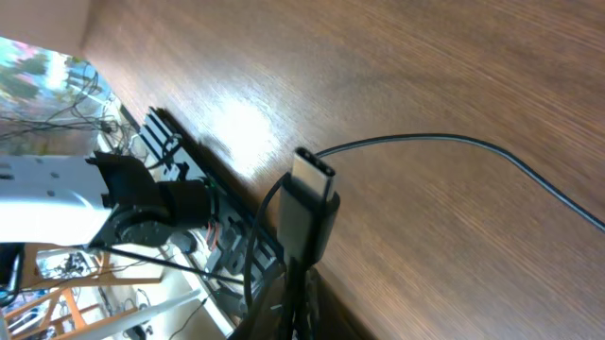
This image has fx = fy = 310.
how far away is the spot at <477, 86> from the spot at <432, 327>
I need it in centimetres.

21.0 centimetres.

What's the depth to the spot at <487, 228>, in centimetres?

24.4 centimetres.

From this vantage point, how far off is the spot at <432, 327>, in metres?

0.269 metres.

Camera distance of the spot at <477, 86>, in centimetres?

24.6 centimetres.

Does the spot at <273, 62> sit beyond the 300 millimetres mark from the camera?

Yes.

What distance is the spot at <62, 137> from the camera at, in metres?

2.124 metres.

